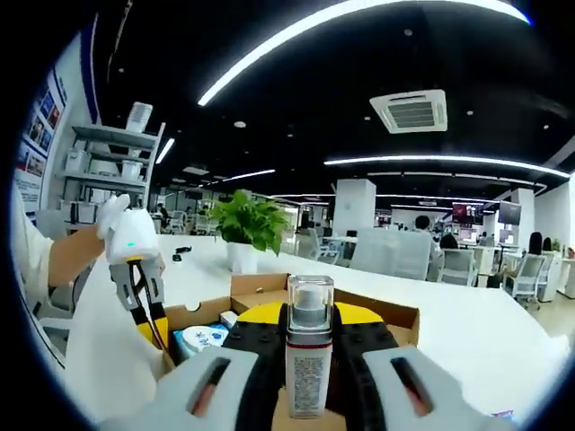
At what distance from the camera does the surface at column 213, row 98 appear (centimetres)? 213.6 cm
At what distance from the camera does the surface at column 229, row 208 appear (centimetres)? 71.2 cm
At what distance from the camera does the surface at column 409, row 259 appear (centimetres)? 88.9 cm
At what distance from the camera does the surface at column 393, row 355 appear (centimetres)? 5.2 cm
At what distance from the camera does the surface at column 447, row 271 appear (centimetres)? 175.7 cm
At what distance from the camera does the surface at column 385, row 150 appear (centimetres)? 316.5 cm
